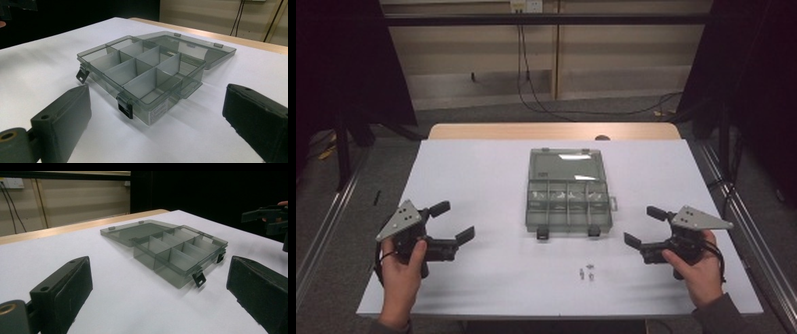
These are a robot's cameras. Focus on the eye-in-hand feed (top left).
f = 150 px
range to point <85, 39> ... 46 cm.
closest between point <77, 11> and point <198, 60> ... Point <198, 60>.
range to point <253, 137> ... 7 cm.
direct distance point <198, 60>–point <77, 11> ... 83 cm.
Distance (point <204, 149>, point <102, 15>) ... 99 cm.
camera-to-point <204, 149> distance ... 16 cm.
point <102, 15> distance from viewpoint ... 95 cm.
